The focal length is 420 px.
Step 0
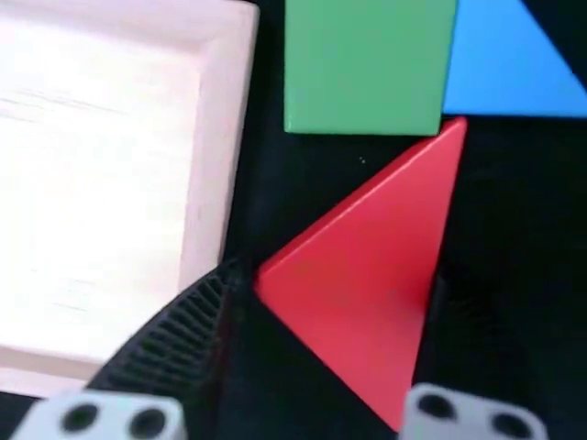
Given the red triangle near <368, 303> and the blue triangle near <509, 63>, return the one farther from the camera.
red triangle
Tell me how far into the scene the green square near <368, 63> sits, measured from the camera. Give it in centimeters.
9.7
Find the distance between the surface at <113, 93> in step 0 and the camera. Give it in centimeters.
10.7
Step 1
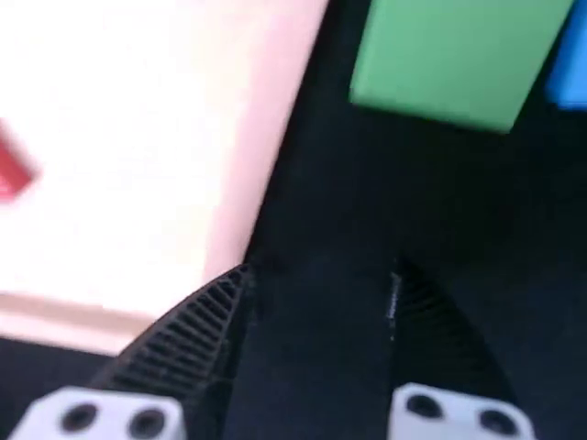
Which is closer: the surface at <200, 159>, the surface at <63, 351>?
surface at <200, 159>
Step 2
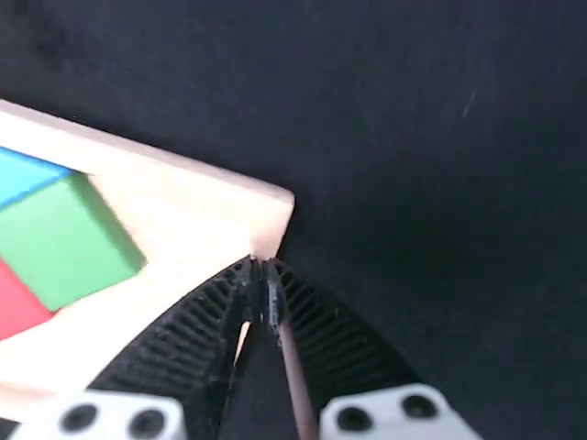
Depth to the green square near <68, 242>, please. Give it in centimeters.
12.3
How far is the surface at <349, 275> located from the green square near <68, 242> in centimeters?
8.7
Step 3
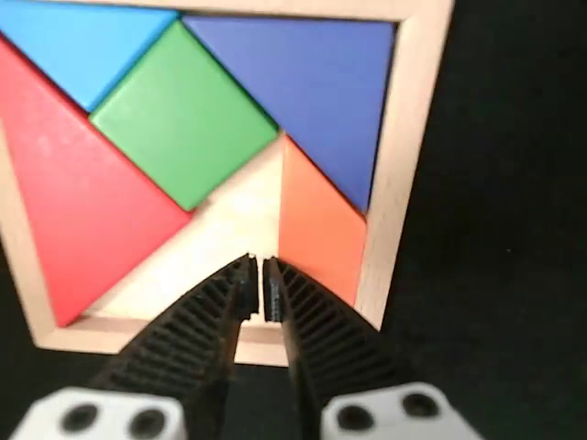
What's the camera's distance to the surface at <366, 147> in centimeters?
11.3
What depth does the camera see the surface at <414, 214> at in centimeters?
12.8
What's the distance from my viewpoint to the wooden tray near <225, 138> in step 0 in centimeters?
10.8
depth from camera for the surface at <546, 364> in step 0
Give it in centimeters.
13.0
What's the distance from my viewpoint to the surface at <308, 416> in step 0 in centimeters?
14.3
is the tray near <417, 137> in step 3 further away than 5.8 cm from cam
yes
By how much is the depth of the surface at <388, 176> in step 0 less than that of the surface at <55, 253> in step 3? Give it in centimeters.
2.8
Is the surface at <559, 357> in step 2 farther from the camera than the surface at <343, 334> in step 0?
yes
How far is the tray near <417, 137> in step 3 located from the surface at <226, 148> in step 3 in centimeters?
5.2
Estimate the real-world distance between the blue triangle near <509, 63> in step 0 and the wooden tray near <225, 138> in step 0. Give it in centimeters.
6.9
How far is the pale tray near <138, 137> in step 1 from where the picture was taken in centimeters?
11.4
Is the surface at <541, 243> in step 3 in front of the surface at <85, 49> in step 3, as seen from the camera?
no
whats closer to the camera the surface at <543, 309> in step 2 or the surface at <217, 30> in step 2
surface at <217, 30> in step 2
